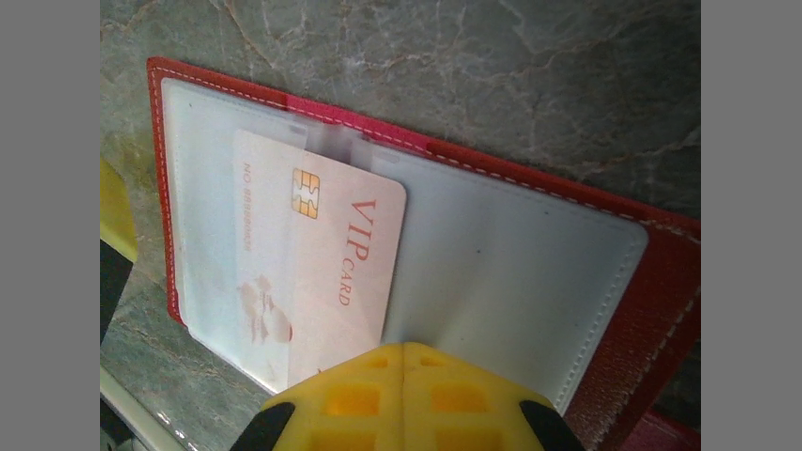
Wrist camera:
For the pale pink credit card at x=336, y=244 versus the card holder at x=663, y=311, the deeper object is the pale pink credit card.
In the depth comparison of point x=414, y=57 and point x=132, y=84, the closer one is point x=414, y=57.
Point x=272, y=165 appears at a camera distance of 10.4 cm.
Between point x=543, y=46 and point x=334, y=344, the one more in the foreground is point x=543, y=46.
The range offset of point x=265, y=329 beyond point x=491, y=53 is 5.5 cm.
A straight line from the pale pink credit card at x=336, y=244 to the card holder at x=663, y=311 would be 7.5 cm long.
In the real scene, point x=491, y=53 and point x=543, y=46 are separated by 1.0 cm, point to point.
